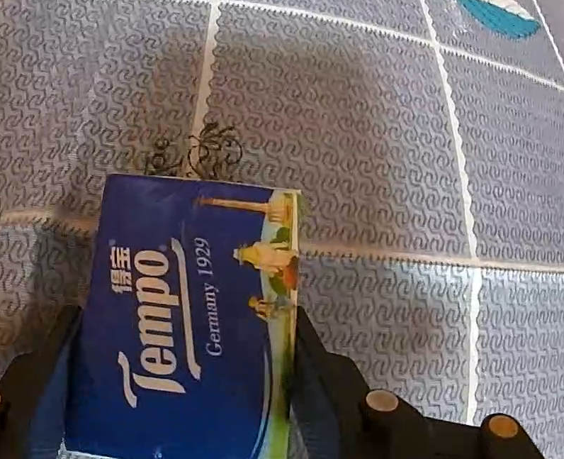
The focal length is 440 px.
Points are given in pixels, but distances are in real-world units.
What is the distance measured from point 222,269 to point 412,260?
7.2cm

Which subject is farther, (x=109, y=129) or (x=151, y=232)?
(x=109, y=129)

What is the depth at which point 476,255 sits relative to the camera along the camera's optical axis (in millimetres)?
154

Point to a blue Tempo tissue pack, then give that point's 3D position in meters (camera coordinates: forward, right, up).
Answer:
[192, 315], at (0.099, -0.020, -0.020)

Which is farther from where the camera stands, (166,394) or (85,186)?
(85,186)

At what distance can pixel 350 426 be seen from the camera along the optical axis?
7.9 centimetres

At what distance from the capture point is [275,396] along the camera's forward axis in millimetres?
98

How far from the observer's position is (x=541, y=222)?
0.168 meters

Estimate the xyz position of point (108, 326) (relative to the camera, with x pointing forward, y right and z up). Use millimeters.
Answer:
(93, -39, -23)

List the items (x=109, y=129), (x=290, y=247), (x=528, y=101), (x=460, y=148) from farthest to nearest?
(x=528, y=101) > (x=460, y=148) > (x=109, y=129) > (x=290, y=247)

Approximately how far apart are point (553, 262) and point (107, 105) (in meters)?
0.190

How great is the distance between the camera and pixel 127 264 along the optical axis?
100 mm

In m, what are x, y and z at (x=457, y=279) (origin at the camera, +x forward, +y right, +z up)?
(0.148, 0.064, -0.018)

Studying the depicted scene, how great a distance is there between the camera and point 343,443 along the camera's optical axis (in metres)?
0.075

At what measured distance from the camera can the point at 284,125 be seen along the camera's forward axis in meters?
0.151

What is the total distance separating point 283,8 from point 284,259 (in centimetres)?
11.9

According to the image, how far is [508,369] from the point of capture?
14.2 cm

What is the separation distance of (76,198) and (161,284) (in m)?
0.048
